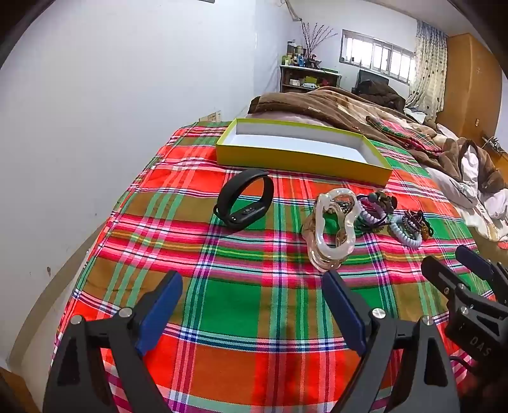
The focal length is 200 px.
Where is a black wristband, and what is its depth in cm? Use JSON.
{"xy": [249, 214], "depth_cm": 19.8}
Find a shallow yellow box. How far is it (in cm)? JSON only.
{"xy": [339, 148], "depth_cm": 34.8}
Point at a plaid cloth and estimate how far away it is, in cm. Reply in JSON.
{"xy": [251, 337], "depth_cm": 11.9}
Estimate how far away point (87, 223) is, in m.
0.67
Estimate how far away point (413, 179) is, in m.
0.29
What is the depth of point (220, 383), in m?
0.09
